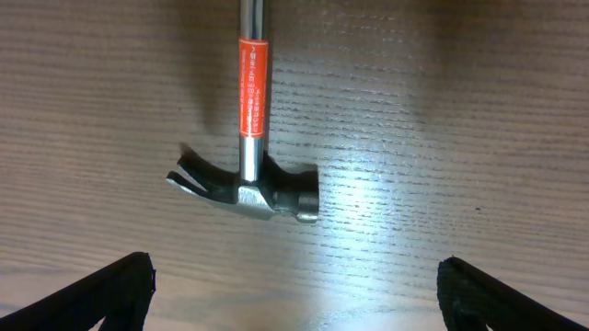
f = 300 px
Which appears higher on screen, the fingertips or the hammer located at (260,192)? The hammer located at (260,192)
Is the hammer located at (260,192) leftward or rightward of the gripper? Left
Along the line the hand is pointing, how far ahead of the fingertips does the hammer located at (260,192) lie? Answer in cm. 3.8 cm
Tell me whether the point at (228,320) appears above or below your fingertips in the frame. Below
